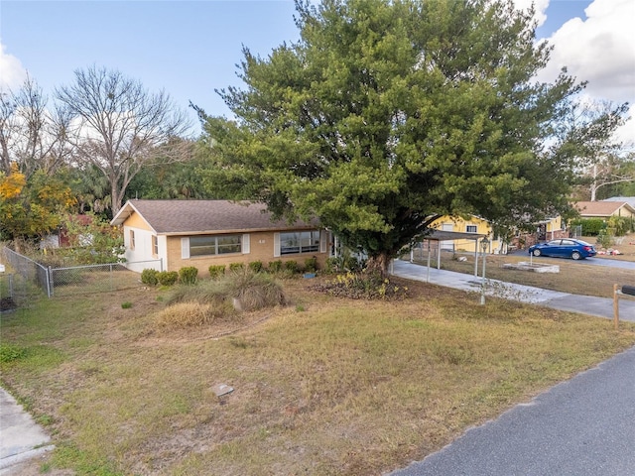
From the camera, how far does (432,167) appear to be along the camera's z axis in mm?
9875

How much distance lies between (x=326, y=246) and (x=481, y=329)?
11876 millimetres

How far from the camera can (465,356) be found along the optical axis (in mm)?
7664

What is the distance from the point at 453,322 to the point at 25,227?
17.6 meters

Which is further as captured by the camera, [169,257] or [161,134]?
[161,134]

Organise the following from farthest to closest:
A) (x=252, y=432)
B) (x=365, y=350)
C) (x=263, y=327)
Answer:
(x=263, y=327) → (x=365, y=350) → (x=252, y=432)

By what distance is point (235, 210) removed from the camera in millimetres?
20094

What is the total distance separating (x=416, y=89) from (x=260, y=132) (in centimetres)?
477

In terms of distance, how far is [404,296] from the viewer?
1392 centimetres

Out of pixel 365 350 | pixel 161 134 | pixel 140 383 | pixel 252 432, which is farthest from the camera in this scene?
pixel 161 134

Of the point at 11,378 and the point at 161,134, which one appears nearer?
the point at 11,378

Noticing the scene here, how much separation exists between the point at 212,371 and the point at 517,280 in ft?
50.4

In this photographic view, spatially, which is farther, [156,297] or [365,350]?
[156,297]

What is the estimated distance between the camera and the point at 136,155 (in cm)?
3134

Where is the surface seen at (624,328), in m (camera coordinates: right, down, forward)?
(7.78, 2.30, 9.92)

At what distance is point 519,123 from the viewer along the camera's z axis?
34.6 feet

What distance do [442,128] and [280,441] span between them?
8219 mm

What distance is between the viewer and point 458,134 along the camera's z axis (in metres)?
9.44

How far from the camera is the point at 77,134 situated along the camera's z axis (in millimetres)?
29547

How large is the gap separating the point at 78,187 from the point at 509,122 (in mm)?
30996

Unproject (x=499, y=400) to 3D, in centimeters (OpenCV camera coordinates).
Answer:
(268, 239, 577)

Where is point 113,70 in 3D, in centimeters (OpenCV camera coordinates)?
(-1506, -1235, 2894)

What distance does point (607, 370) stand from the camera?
7055mm
